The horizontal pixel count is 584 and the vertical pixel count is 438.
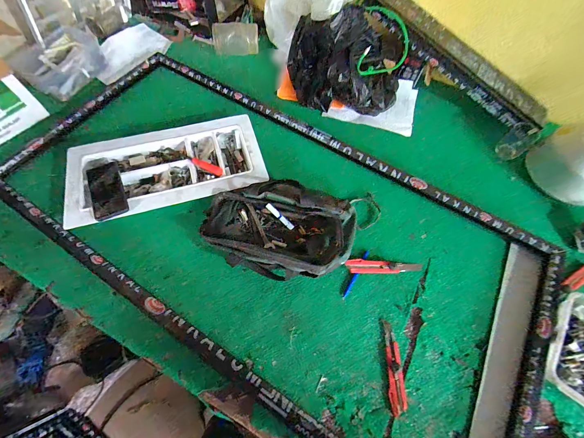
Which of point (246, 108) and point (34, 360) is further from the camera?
point (34, 360)

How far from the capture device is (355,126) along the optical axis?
91.0cm

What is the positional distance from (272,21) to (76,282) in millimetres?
994

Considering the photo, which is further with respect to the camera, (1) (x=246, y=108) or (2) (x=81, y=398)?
(2) (x=81, y=398)

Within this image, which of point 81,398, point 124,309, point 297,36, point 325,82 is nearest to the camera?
point 124,309

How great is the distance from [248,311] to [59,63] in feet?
3.29

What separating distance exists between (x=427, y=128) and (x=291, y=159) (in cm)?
58.7

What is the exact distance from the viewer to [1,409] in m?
0.99

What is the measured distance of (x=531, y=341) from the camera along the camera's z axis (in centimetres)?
59.6

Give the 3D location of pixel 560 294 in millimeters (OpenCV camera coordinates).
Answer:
(618, 174, 639)

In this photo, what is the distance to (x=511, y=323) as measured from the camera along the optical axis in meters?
0.61

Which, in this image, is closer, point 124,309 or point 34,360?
point 124,309

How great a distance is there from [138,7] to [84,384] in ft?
4.82

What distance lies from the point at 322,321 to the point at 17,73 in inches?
45.66

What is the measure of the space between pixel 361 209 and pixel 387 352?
0.36 metres

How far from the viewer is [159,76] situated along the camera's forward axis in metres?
0.94

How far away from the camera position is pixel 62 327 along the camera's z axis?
1182 millimetres

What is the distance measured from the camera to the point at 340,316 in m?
0.63

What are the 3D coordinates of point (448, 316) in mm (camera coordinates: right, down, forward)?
(363, 227, 644)

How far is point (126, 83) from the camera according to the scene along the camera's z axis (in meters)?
0.91

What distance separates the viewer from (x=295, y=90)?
91.5 cm

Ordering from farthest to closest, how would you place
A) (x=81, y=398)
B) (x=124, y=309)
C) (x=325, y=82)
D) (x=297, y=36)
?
(x=81, y=398)
(x=297, y=36)
(x=325, y=82)
(x=124, y=309)

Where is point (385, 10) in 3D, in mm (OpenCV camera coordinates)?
(271, -605, 805)
